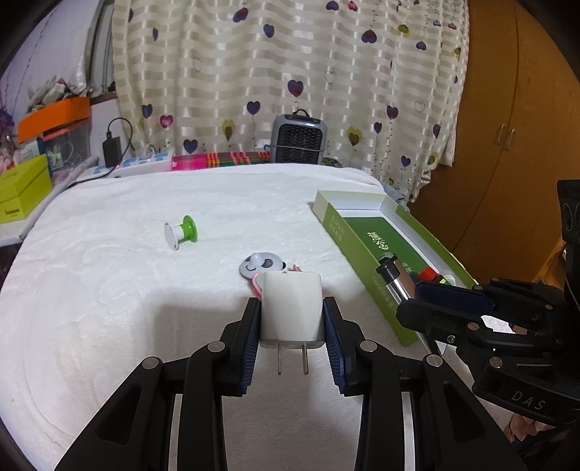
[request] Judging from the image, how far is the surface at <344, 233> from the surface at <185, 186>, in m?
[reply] Estimated: 0.272 metres.
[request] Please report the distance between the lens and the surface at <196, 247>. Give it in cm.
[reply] About 24.5 centimetres.
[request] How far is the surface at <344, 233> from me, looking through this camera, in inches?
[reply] Looks like 10.6 inches.
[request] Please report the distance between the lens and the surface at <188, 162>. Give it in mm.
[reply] Close to 479 millimetres.
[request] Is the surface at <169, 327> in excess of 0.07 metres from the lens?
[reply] yes
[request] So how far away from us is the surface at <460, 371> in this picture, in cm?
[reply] About 15.5 centimetres.
